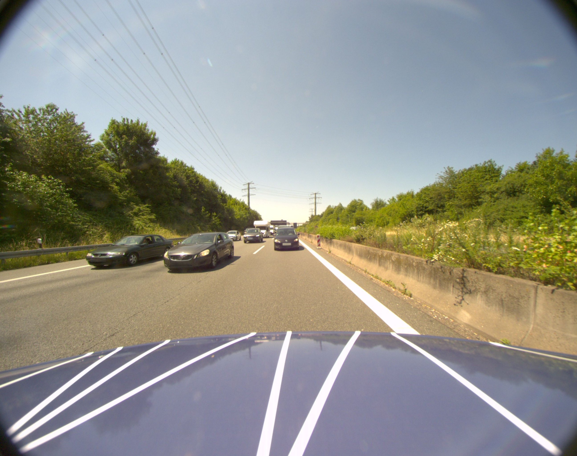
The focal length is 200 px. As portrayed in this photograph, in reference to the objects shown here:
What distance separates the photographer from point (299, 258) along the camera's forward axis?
37.0 ft

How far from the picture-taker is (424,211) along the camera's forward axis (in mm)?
38928

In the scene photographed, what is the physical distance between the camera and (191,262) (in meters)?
7.28

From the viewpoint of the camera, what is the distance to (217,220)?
48.7 meters

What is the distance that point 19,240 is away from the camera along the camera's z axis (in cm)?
1234

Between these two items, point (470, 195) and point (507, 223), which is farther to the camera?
point (470, 195)

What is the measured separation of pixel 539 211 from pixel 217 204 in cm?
5443

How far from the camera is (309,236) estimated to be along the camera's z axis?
2349 cm

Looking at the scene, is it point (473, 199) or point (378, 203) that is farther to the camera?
point (378, 203)

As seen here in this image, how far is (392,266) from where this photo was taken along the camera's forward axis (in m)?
5.16

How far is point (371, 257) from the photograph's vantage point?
21.3 feet

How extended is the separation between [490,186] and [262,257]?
32983 mm

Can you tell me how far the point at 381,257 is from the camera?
5843 mm

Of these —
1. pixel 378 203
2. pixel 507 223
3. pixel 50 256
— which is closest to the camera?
pixel 50 256

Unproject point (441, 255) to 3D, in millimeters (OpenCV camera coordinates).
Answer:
(3116, 511, 4151)

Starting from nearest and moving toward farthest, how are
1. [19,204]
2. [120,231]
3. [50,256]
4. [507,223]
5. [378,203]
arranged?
[50,256] < [19,204] < [120,231] < [507,223] < [378,203]

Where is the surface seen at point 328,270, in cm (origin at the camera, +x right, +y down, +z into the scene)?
(147, 155, 775)

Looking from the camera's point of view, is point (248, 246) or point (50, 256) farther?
point (248, 246)

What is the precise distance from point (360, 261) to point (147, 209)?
29.1 meters

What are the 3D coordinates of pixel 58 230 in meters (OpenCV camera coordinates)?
(-17.13, -0.02, 15.04)

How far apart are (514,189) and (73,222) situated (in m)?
45.9

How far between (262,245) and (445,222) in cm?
3082

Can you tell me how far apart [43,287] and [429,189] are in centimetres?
4872
